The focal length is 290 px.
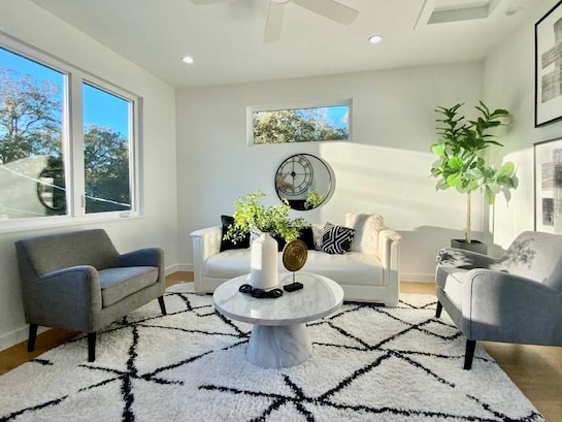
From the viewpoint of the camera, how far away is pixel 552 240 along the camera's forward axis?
1819mm

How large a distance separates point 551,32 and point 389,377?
2.80 metres

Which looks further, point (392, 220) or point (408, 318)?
point (392, 220)

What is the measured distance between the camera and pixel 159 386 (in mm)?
1702

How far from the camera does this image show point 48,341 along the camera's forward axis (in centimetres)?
233

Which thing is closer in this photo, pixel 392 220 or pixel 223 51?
pixel 223 51

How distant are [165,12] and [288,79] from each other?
69.8 inches

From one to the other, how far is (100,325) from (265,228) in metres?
1.27

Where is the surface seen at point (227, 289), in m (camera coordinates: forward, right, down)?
(2.00, -0.36, 0.53)

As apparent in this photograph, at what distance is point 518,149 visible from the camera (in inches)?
104

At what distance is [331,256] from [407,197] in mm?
1355

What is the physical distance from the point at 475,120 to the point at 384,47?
1.44m

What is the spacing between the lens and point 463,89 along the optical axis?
328 centimetres

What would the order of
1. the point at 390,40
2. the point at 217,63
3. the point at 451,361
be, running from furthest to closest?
1. the point at 217,63
2. the point at 390,40
3. the point at 451,361

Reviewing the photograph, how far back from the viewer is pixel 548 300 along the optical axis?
1606 mm

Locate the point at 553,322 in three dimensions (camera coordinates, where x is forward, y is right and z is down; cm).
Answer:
(161, 156, 64)

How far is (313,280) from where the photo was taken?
2166mm

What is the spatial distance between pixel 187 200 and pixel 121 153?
1096mm

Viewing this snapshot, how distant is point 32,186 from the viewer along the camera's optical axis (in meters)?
2.46

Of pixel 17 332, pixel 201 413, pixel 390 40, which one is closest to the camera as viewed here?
pixel 201 413

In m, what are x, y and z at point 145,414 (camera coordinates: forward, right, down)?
(1.49, -0.66, 0.99)

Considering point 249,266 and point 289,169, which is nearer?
point 249,266

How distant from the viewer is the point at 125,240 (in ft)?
10.9
